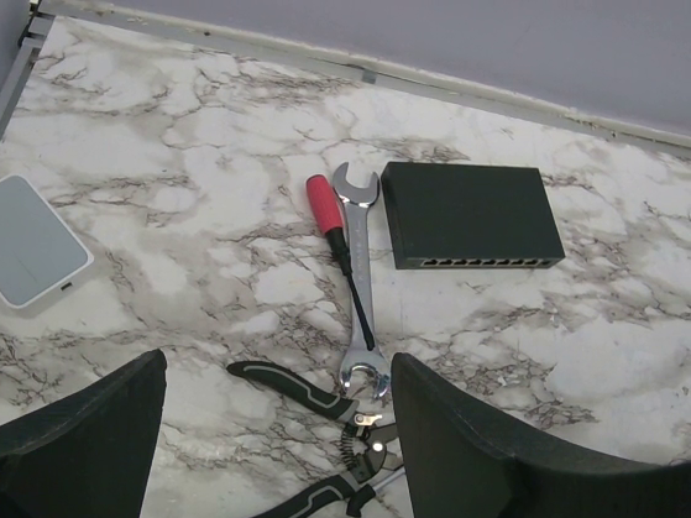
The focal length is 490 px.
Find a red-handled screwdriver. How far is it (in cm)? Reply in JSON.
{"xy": [322, 194], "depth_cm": 43.4}
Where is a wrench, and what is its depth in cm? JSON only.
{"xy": [357, 198], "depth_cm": 44.9}
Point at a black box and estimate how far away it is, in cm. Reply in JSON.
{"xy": [456, 215], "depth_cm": 43.9}
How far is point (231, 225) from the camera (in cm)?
42.3
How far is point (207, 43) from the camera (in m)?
0.505
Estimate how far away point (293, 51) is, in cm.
52.1
